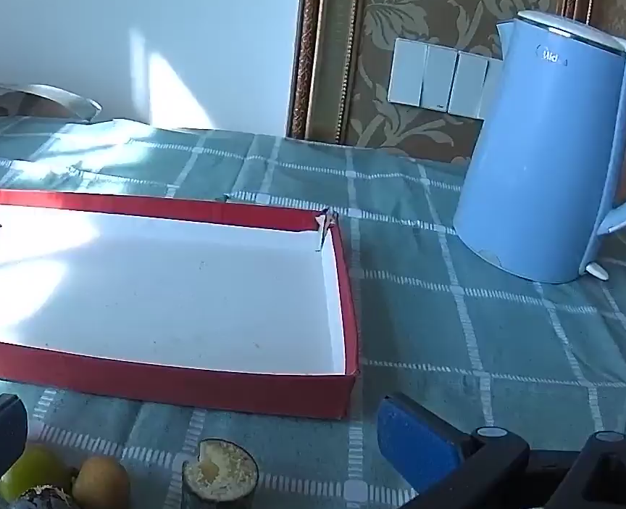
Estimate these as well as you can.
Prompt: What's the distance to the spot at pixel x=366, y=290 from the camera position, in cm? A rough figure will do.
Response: 43 cm

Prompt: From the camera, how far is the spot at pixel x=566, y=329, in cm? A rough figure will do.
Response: 43 cm

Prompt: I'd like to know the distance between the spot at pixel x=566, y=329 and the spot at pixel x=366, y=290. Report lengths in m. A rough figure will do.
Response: 0.18 m

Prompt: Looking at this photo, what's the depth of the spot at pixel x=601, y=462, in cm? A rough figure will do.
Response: 8 cm

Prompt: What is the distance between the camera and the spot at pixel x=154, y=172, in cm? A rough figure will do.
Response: 55 cm

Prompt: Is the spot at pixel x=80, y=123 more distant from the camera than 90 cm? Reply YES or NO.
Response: NO

